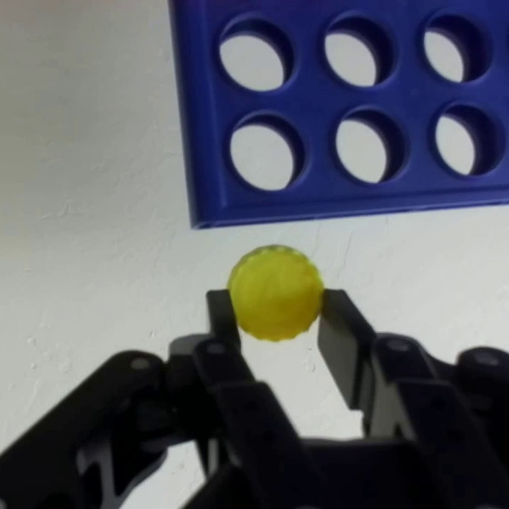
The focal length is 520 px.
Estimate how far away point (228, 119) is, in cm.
16.2
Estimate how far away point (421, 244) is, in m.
0.430
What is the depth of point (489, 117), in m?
0.176
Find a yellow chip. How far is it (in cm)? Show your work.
Location: (275, 285)
Opposite edges: (263, 247), (290, 338)
Apparent size = sqrt((290 - 263)^2 + (338 - 247)^2) = 95 px
True size ≈ 3.1 cm
Depth = focal length * true size / apparent size = 520 * 3.1 / 95 = 17.0 cm
